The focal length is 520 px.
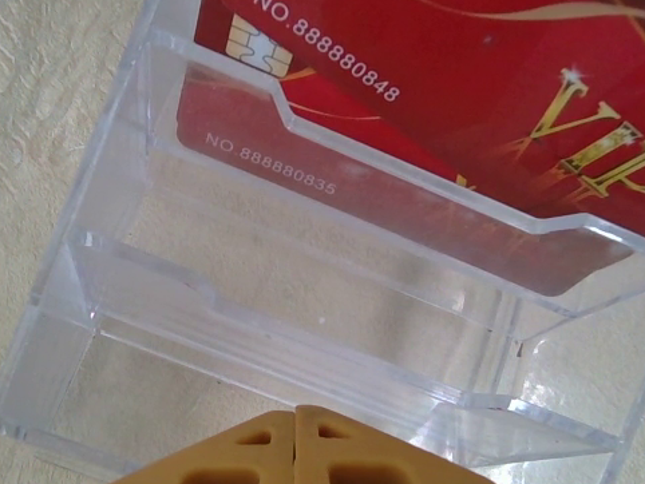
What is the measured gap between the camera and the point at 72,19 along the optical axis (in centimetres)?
13.3

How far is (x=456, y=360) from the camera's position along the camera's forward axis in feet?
0.47

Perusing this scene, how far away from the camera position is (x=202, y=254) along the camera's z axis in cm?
13.2

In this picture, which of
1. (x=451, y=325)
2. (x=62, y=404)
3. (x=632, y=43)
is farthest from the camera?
(x=451, y=325)

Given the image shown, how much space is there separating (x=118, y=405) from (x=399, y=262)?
81 mm

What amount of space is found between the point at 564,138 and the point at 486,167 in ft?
0.04

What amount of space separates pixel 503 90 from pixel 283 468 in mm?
61

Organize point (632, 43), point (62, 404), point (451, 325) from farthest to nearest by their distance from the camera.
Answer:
point (451, 325), point (62, 404), point (632, 43)

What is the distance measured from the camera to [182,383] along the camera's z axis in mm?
128

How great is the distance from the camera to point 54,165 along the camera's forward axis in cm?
12.8

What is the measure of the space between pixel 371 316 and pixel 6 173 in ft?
0.33

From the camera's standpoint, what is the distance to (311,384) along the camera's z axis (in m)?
0.13

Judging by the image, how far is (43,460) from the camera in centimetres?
12.0

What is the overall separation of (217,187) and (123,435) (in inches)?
2.59

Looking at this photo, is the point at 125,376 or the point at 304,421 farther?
the point at 125,376

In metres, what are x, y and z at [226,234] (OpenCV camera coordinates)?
(-0.025, -0.002, 0.134)

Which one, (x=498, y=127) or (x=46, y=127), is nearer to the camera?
(x=498, y=127)

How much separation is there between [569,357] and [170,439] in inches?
4.32

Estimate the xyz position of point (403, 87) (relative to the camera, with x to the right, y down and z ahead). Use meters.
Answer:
(0.012, -0.023, 0.079)

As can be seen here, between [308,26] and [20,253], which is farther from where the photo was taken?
[20,253]

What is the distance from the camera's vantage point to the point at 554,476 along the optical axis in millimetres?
145

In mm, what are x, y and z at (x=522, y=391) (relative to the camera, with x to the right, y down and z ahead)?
(54, 41, 145)

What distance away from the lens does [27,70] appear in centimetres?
12.9
